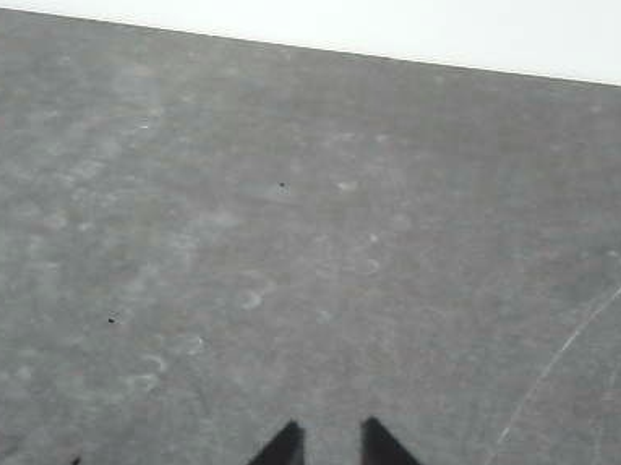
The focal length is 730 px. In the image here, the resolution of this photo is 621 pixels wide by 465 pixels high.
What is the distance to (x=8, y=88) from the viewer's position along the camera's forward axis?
55.7cm

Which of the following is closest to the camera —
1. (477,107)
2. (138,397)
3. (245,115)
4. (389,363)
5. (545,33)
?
(138,397)

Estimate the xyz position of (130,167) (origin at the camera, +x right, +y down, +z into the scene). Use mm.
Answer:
(-113, -40, 464)

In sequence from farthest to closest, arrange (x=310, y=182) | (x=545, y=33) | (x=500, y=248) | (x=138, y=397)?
1. (x=545, y=33)
2. (x=310, y=182)
3. (x=500, y=248)
4. (x=138, y=397)

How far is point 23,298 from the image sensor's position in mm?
339

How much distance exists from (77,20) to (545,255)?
1.699ft

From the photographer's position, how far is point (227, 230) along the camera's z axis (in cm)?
40.7

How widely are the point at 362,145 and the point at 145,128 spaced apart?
0.152 m

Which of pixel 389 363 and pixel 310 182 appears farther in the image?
pixel 310 182

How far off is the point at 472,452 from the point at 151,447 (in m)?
0.122

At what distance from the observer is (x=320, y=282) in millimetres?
371

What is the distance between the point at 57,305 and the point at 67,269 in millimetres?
30

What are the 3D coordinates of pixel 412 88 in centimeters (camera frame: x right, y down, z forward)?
(8.9, -12.5, 63.9)

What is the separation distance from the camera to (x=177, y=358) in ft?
1.022

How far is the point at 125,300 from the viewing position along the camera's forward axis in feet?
1.129

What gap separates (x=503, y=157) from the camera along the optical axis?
52.5 centimetres

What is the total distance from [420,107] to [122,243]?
302 mm

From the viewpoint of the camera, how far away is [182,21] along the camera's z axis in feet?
2.344

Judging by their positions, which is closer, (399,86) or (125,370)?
(125,370)

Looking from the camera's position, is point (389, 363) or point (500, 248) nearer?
point (389, 363)

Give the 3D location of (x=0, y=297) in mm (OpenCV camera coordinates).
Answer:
(-142, 30, 338)

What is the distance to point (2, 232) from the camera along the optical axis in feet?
1.267

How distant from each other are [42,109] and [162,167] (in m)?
0.122
